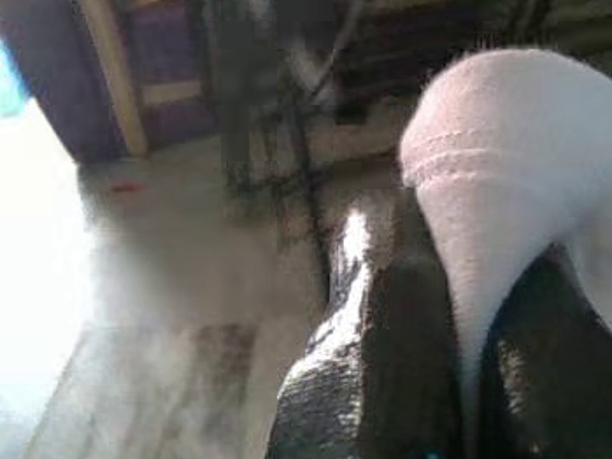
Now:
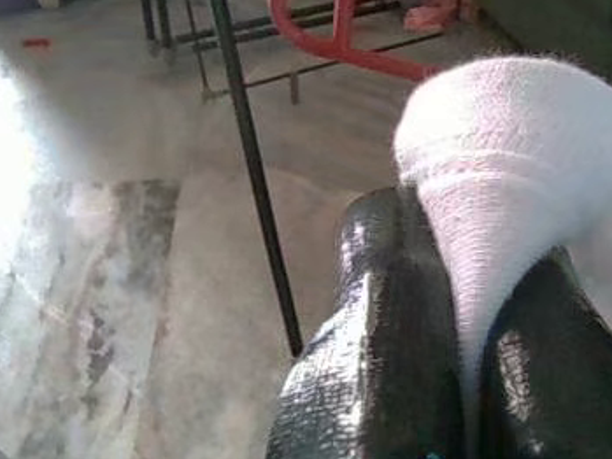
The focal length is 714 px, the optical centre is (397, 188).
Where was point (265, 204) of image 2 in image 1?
hidden
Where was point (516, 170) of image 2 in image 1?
moved
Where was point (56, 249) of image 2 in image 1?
[135, 397]
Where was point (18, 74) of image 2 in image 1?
[106, 219]
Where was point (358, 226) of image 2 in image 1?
on the gripper
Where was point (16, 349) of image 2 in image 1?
out of view
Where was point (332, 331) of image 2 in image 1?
on the gripper
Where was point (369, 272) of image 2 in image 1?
on the gripper
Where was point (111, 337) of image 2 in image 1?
out of view
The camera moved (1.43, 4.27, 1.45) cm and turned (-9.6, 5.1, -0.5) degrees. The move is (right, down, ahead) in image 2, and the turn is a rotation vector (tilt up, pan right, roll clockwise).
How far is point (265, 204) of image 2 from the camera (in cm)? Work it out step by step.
In image 1: hidden, so can't triangulate
Depth: about 79.2 cm
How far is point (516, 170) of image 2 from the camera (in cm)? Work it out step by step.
In image 1: it moved, so can't triangulate
Depth: about 7.6 cm
